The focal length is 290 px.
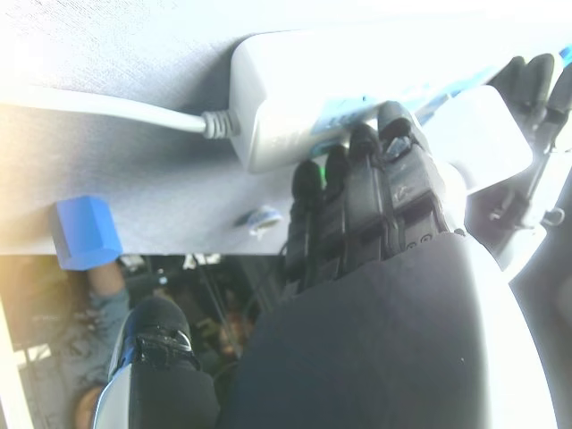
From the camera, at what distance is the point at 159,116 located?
0.12 meters

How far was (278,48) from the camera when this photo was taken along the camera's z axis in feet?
0.39

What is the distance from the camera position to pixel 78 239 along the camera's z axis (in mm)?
158

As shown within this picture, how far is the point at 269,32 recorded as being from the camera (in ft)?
0.41

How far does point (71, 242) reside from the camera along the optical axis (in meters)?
0.16

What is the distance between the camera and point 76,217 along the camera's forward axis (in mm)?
160
